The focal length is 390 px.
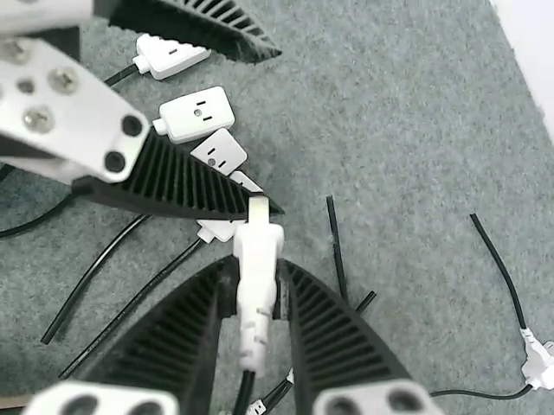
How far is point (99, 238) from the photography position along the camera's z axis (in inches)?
10.80

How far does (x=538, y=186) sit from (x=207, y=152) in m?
0.353

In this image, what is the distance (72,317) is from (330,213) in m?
0.206

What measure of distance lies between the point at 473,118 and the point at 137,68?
31.5 centimetres

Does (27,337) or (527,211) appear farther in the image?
(527,211)

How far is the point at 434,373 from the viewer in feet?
1.162

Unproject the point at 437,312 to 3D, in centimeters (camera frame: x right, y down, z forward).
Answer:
(14.1, 9.6, 36.1)

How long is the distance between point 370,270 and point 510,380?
7.59 inches

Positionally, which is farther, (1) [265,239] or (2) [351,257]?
(2) [351,257]

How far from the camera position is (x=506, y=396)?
0.381 metres

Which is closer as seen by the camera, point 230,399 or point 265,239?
point 265,239

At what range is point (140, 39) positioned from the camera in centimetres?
27.6

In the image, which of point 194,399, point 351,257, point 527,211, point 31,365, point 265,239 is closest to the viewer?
point 194,399

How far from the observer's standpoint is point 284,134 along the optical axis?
323 mm

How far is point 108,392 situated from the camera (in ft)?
0.241

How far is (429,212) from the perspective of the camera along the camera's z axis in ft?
1.202

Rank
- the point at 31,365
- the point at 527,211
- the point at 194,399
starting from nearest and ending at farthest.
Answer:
the point at 194,399 → the point at 31,365 → the point at 527,211

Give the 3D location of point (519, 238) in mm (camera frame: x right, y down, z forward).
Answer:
(241, 31, 402)

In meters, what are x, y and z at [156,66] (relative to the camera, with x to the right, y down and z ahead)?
(-0.090, -0.100, 0.275)

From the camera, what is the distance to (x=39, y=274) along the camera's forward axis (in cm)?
26.1

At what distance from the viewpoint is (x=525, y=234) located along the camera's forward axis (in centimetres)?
40.5

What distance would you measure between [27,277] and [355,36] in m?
0.320

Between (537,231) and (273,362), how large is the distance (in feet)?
1.017
